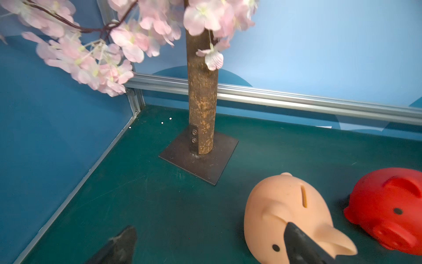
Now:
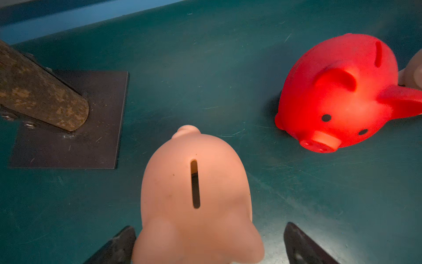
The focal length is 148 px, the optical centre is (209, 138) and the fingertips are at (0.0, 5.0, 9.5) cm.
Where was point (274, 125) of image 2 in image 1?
[343, 216]
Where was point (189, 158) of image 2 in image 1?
[299, 183]
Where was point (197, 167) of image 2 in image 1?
[304, 189]
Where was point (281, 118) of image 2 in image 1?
[351, 209]
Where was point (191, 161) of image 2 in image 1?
[301, 185]
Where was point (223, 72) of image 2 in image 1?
[301, 164]
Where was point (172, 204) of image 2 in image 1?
[289, 199]
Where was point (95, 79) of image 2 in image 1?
[220, 136]
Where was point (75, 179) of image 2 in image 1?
[188, 179]
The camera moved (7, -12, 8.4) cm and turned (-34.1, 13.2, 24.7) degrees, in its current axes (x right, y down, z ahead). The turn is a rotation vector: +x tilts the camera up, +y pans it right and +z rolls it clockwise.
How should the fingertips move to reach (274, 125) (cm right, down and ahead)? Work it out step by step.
Same point in image 1: (343, 216)
Lens distortion: small, but non-square pixels can throw off triangulation
Estimated depth ≈ 22.0 cm
Right of the camera ≈ 9.8 cm
Down from the camera ≈ -1.8 cm
Offset = (right, down, depth) − fingertips = (9.8, -1.8, 22.0) − (0.0, 5.0, 9.5) = (9.8, -6.8, 12.5) cm
Between the fingers? no
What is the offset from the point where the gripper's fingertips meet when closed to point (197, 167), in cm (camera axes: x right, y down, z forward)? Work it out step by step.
Same point in image 1: (304, 189)
Lens distortion: small
With the camera's turn undone = (304, 189) rotated by (34.1, -13.2, -24.7) degrees = (258, 65)
Disparity in y = 65 − 167 = -102 px
Pixels from centre = 65 − 138 = -73 px
Depth = (focal length × move down − pixels from centre × move ahead) / disparity = (148 × (-12) − (-73) × 8.4) / (-102) = (-1776 − (-613.2)) / (-102) = -1162.8 / (-102) = 11.4 cm
Right of the camera ≈ -0.9 cm
Down from the camera ≈ 2.1 cm
Offset = (right, down, depth) − fingertips = (-0.9, 2.1, 11.4) − (0.0, 5.0, 9.5) = (-0.9, -2.9, 1.9) cm
Between the fingers? no
